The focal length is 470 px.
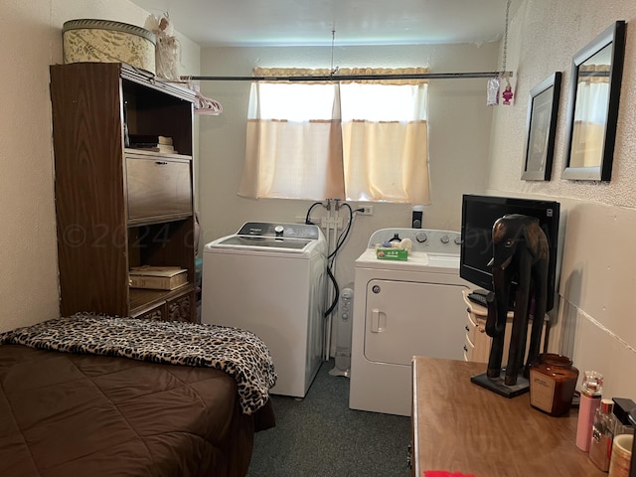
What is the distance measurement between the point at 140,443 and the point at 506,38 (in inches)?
115

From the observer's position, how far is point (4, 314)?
6.52 ft

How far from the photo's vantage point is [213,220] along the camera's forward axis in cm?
376

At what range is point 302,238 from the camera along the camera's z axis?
11.1ft

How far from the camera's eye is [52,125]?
2.12 m

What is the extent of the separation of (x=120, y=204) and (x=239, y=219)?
165 cm

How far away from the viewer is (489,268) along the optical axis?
190 centimetres

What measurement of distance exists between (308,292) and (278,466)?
992 mm

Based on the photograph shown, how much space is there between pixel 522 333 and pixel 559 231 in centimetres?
54

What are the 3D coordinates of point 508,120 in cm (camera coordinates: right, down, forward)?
(110, -68, 276)

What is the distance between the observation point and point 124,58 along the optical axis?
2.12 m

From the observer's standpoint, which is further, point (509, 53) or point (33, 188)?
point (509, 53)

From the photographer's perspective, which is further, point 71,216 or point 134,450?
point 71,216

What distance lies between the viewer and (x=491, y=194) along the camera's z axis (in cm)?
305

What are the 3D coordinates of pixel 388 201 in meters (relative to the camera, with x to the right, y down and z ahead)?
(0.50, -0.27, 3.41)

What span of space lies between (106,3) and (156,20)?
1.00 ft

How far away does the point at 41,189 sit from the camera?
210 cm

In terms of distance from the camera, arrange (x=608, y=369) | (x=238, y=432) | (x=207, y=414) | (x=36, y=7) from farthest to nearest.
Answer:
(x=36, y=7), (x=238, y=432), (x=207, y=414), (x=608, y=369)

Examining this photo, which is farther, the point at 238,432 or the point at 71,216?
the point at 71,216

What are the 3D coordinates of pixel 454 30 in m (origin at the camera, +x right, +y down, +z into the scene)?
(0.87, -1.32, 3.02)

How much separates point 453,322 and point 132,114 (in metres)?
2.21

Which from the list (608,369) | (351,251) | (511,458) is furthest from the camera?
(351,251)

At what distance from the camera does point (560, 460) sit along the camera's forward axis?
1.02m
